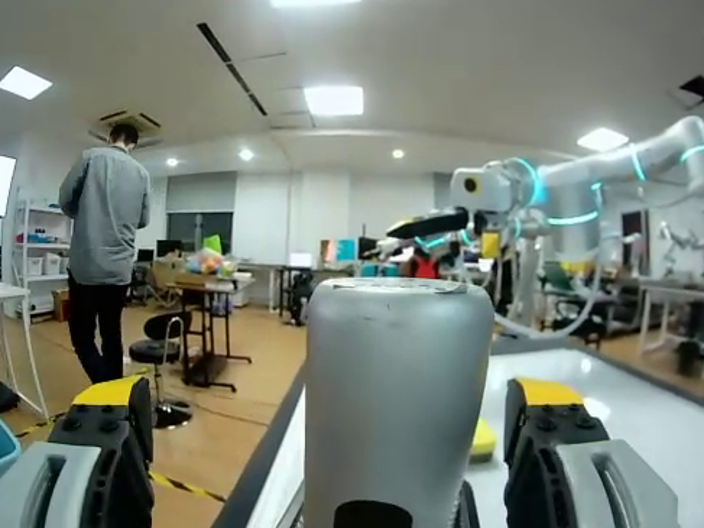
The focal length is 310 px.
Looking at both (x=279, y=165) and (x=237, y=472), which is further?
(x=279, y=165)

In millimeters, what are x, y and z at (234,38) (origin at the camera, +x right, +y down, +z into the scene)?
(-891, -1765, 1786)

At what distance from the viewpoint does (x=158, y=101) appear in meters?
2.519

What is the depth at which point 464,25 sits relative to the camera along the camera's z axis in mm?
1635

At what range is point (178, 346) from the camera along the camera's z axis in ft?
4.747

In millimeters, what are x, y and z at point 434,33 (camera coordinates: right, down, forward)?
(666, -1741, 1796)

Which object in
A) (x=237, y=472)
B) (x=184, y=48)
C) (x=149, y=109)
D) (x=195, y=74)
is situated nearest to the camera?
(x=237, y=472)

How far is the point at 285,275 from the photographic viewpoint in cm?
508.5

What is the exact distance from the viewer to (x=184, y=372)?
6.857ft

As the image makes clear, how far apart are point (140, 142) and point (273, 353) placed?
362.2 centimetres

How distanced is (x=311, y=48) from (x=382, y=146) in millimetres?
2259

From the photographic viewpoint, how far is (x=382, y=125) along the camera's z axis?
11.776 ft

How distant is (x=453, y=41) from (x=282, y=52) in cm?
140.6

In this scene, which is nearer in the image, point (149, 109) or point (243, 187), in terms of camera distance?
point (149, 109)

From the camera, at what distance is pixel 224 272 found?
81.24 inches

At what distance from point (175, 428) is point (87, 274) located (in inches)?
37.47

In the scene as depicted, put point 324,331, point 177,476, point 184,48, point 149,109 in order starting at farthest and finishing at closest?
1. point 149,109
2. point 184,48
3. point 177,476
4. point 324,331

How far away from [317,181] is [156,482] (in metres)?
4.973

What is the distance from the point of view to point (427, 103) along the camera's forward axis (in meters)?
2.955

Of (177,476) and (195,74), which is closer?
(177,476)

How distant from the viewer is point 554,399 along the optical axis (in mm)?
71

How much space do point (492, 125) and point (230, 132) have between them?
342.7cm

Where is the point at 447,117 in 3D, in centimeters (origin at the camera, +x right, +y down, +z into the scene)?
(117.3, -173.8, 326.5)
